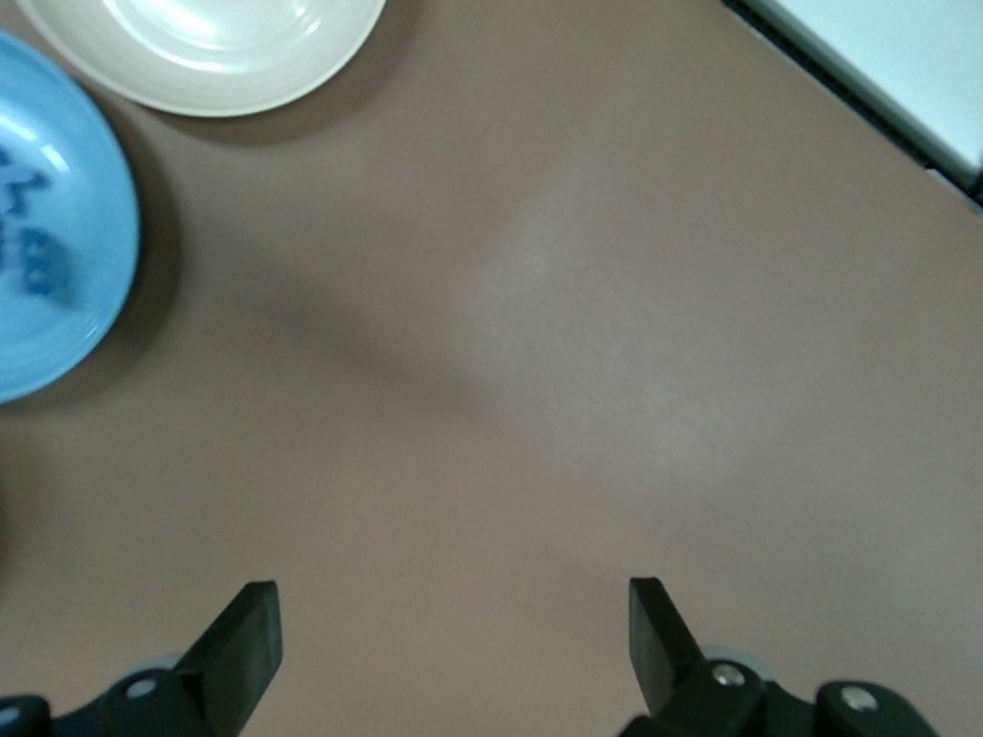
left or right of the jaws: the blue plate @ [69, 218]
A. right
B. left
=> B
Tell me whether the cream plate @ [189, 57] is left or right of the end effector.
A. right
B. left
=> B
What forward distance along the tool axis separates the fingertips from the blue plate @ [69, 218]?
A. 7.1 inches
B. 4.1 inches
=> A
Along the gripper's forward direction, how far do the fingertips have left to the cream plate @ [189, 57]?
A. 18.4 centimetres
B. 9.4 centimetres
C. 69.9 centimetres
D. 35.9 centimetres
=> A
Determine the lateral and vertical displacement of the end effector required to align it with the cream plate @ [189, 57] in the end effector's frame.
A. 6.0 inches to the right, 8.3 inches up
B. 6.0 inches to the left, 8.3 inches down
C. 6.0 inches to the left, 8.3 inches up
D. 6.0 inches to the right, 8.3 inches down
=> C
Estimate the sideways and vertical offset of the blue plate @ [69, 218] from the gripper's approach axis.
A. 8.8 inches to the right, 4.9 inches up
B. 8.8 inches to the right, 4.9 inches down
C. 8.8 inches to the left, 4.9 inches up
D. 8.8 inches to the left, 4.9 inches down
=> C
